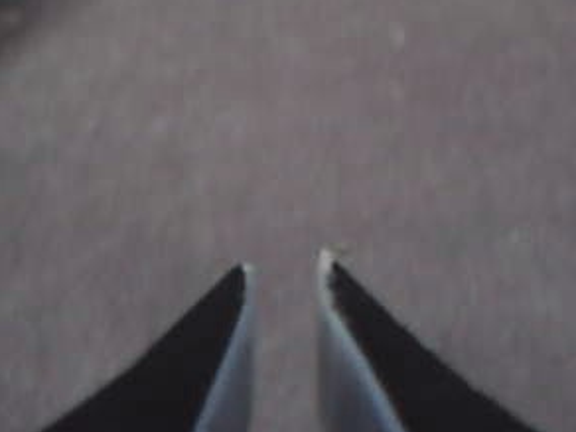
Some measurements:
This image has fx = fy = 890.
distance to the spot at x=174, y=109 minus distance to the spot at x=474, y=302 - 9.2 cm
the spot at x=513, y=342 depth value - 27.7 cm
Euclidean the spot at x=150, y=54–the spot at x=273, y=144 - 9.8 cm
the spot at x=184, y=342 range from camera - 10.4 cm
